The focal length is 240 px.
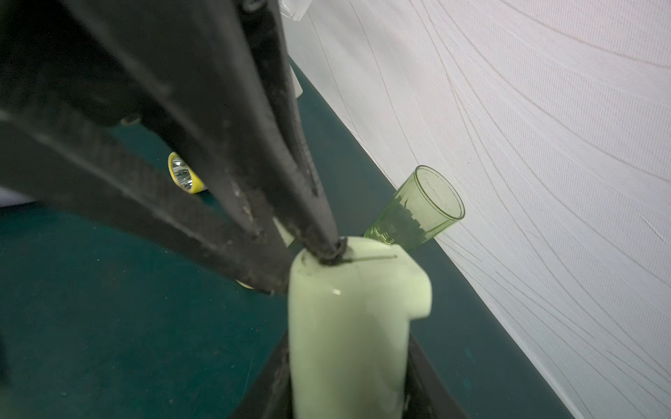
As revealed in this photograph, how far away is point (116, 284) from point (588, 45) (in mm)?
608

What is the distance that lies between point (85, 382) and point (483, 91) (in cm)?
57.8

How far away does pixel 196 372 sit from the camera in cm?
19.6

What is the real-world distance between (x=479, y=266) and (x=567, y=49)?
356 millimetres

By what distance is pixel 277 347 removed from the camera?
0.079 metres

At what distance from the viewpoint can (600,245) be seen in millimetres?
361

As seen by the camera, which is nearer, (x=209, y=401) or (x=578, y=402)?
(x=209, y=401)

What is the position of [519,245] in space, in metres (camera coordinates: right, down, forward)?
(0.327, 0.069, 0.430)

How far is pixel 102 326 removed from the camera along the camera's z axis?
183 millimetres

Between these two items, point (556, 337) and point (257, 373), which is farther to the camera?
point (556, 337)

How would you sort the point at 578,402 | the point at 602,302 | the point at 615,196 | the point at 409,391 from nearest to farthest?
the point at 409,391 → the point at 615,196 → the point at 602,302 → the point at 578,402

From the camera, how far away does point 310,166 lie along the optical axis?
0.078 m

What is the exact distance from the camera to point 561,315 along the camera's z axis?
16.04 inches

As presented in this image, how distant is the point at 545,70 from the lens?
35.5cm

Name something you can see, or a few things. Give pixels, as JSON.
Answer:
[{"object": "flashlight", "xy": [195, 183]}, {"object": "plug", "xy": [374, 258]}]

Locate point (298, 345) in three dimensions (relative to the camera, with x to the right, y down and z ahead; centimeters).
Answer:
(-1.1, 3.6, 6.4)

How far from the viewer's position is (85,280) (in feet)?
0.628

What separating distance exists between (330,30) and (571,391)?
0.833m
